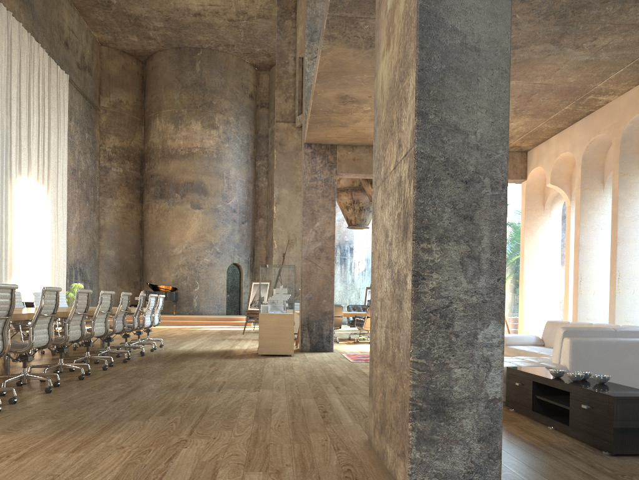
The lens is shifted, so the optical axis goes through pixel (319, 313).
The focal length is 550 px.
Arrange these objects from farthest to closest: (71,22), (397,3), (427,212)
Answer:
(71,22) → (397,3) → (427,212)

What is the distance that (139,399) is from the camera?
503 cm

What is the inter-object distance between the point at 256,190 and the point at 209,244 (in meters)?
3.81

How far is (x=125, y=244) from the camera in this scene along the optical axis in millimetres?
23889

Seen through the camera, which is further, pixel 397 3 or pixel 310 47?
pixel 310 47

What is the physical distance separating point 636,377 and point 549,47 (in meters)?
3.81

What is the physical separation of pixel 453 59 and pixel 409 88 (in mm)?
233

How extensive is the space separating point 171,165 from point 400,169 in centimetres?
2219

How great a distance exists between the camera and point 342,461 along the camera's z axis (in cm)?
314

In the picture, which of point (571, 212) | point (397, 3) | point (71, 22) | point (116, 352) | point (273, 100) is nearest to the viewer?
point (397, 3)

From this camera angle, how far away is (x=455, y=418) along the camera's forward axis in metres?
2.55

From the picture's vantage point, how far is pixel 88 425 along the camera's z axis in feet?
12.9

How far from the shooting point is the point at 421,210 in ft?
8.26

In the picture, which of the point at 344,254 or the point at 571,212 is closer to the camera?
the point at 571,212

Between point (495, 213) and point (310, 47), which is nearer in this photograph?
point (495, 213)

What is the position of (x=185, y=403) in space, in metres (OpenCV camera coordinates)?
(-1.19, 0.79, 4.85)

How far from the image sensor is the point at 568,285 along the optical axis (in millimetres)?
9638

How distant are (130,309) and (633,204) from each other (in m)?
7.80

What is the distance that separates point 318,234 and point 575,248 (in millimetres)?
4362

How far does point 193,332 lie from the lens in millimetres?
15902

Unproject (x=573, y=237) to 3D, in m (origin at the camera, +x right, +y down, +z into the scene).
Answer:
(4.45, -1.34, 9.61)

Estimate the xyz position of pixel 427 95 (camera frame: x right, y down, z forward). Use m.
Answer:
(0.50, -1.00, 2.51)

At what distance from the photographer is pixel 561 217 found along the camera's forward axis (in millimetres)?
30236
